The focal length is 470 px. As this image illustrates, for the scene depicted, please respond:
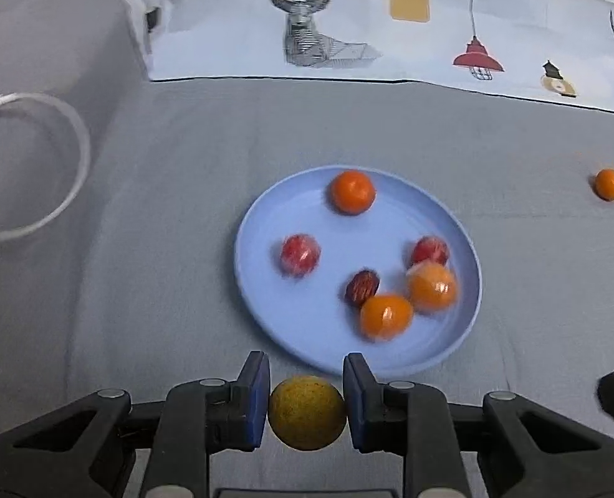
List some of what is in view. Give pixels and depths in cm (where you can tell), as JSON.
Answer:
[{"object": "light blue plate", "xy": [259, 234], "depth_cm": 37.0}, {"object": "white cable", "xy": [83, 152]}, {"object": "yellow-green round fruit", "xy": [307, 413], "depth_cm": 12.3}]

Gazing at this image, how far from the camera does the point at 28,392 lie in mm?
222

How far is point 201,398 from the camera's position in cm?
9.5

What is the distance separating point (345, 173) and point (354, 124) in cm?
11.1

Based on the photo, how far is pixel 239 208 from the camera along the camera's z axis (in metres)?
0.40

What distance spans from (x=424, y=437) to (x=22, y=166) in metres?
0.27

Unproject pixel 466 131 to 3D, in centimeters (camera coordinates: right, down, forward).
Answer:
(18.3, -13.6, 50.0)

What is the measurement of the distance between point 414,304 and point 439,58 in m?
0.39

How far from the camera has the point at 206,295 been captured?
1.134 ft

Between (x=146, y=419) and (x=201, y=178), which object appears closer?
(x=146, y=419)

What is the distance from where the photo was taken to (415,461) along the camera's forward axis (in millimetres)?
70

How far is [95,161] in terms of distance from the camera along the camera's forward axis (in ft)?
1.21

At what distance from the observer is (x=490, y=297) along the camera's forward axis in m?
0.37

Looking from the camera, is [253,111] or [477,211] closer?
[477,211]

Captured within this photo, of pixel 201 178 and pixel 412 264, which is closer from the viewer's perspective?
pixel 412 264

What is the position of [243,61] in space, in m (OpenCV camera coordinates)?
(-0.078, -0.231, 0.533)

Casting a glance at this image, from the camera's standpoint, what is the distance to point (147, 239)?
370 mm

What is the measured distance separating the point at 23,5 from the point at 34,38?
4.9 centimetres
